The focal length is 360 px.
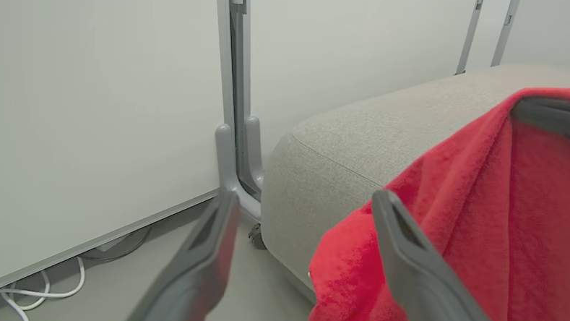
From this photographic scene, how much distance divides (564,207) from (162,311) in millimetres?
157

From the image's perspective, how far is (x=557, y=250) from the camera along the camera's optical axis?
14.0cm

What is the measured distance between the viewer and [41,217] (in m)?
0.634

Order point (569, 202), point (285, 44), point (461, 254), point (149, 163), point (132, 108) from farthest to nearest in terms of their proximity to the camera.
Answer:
1. point (285, 44)
2. point (149, 163)
3. point (132, 108)
4. point (461, 254)
5. point (569, 202)

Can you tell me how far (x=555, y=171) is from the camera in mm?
137

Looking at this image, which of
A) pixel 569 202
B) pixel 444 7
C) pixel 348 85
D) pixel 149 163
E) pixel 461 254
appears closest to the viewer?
pixel 569 202

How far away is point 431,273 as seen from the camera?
2.71 inches

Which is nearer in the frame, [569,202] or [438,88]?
[569,202]

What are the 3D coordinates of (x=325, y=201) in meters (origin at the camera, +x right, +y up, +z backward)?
(0.057, -0.056, -0.476)

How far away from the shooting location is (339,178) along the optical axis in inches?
18.26

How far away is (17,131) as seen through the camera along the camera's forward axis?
56.5cm

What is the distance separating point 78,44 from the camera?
57.4 centimetres

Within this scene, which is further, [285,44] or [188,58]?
[285,44]

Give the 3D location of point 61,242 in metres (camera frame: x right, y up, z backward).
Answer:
(-0.410, -0.152, -0.673)

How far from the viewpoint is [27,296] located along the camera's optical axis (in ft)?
2.234

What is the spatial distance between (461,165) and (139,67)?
0.618m

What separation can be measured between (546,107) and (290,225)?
1.467 ft

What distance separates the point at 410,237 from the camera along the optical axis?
0.263 ft

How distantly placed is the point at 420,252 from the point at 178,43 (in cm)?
68.3

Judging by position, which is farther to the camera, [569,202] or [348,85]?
[348,85]

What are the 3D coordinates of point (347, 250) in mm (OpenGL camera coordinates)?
(36, -51, -196)

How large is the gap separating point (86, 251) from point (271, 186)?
460mm

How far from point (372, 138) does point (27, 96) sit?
20.34 inches
